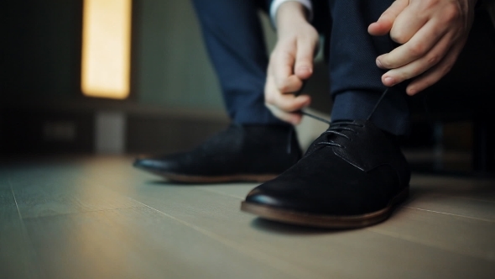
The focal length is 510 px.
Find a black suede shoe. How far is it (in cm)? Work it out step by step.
Pixel: (338, 181)
Endpoints: (246, 211), (403, 157)
Size in pixels = sqrt((403 - 246)^2 + (211 - 157)^2) = 166 px
Physical size ≈ 24.8 cm
Distance = focal length * physical size / size in pixels = 510 * 24.8 / 166 = 76.2 cm
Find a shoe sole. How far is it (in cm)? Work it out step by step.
Pixel: (323, 218)
Endpoints: (242, 210), (405, 198)
Size in pixels = sqrt((405 - 242)^2 + (210 - 198)^2) = 163 px
Physical size ≈ 22.3 cm
Distance = focal length * physical size / size in pixels = 510 * 22.3 / 163 = 69.8 cm
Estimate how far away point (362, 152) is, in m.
0.798
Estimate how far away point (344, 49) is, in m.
0.856
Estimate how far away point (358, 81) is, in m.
0.836
